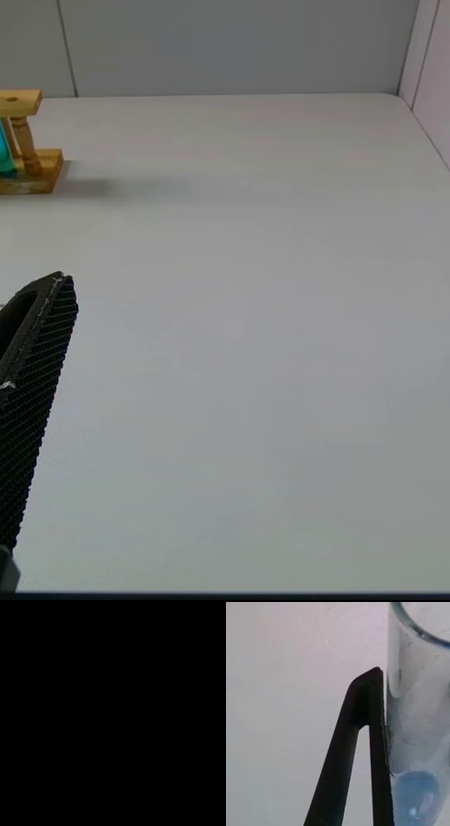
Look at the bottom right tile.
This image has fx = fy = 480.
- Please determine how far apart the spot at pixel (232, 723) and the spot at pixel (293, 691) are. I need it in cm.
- roughly 7.2cm
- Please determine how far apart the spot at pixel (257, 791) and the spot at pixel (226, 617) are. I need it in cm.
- roughly 12.5cm
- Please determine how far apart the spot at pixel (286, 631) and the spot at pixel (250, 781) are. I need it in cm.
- roughly 12.3cm
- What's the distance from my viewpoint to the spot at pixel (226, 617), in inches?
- roughly 12.5in
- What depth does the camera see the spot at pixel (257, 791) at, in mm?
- roughly 351mm
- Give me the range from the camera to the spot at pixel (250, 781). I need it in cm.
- roughly 35.3cm
